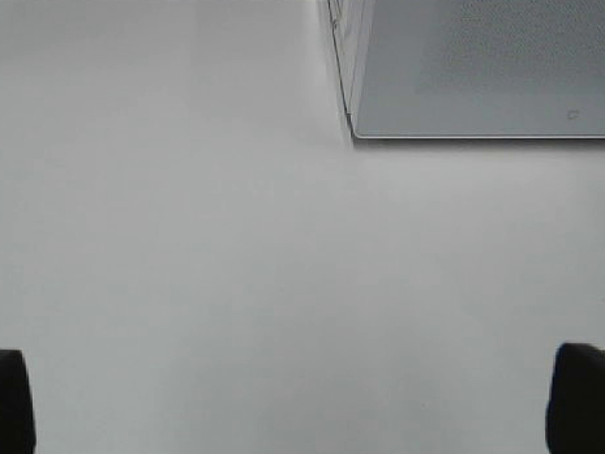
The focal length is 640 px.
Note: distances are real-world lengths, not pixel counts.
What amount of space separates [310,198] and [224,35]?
0.233 metres

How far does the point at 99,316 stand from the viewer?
1.322ft

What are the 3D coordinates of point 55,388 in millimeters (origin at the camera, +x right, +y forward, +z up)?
(-141, 367, -92)

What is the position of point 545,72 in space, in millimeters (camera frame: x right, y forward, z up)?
(181, 484, 115)

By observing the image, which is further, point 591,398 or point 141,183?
point 141,183

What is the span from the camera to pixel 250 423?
0.359 m

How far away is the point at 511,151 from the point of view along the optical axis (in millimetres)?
527

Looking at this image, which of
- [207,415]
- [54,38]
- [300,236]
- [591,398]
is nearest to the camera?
[591,398]

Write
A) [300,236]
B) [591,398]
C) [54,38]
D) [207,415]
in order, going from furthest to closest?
[54,38]
[300,236]
[207,415]
[591,398]

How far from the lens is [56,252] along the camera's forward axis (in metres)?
0.437

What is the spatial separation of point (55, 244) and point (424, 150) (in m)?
0.290

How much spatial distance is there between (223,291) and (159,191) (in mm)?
108

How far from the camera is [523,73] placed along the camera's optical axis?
0.484 meters

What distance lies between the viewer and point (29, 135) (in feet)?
1.704

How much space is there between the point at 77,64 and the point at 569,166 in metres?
0.434

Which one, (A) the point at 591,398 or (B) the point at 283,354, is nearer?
(A) the point at 591,398

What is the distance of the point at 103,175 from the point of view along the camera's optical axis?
0.492 metres

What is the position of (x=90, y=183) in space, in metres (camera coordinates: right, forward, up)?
(-0.160, 0.485, 0.033)

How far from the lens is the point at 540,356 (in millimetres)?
401

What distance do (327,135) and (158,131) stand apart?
0.140 meters

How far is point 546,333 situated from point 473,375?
0.060m

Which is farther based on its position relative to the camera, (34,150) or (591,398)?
(34,150)

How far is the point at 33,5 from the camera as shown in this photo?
2.129ft
